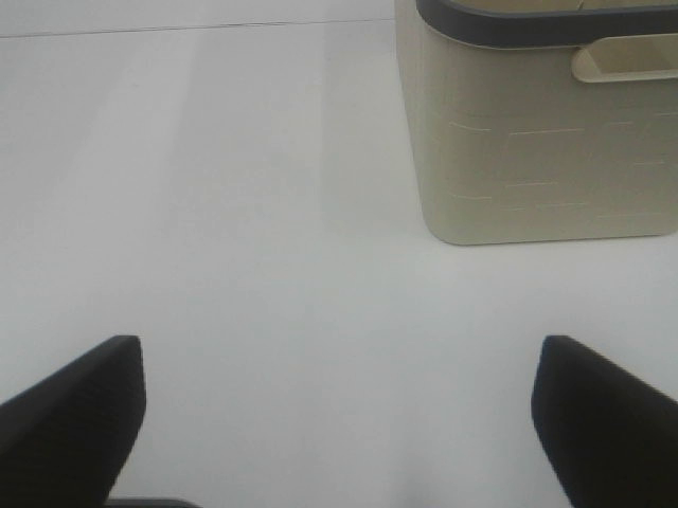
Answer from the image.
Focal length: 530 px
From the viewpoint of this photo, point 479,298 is 430 mm away.
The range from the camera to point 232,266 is 461 mm.
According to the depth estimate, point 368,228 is 484 mm from the camera.
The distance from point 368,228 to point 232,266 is 126 mm.
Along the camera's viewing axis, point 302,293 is 440 mm out.
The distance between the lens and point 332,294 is 438 mm.
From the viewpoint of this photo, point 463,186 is 399 mm away.
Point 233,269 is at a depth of 458 mm.
